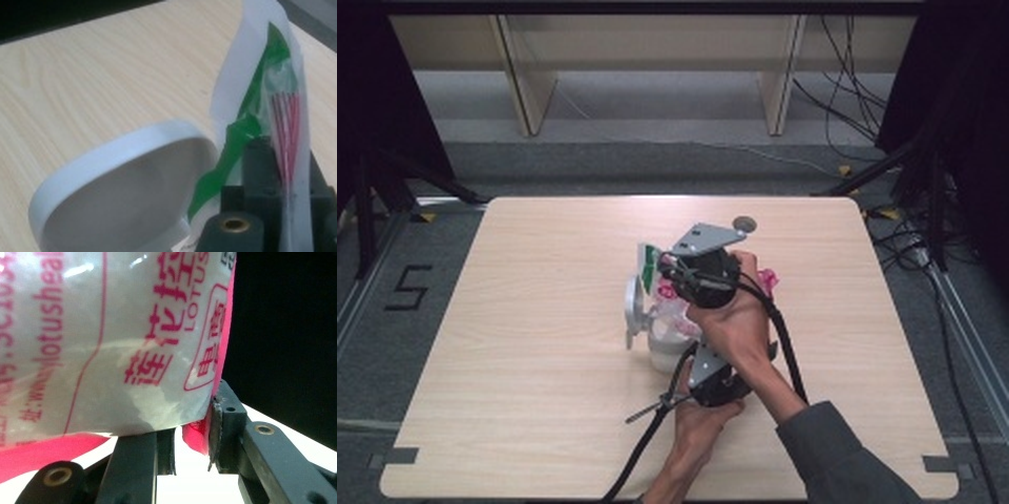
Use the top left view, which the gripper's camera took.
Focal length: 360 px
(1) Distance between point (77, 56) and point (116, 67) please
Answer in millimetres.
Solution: 48 mm
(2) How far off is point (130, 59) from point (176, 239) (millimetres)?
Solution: 307 mm
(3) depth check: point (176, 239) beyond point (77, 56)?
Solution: nope
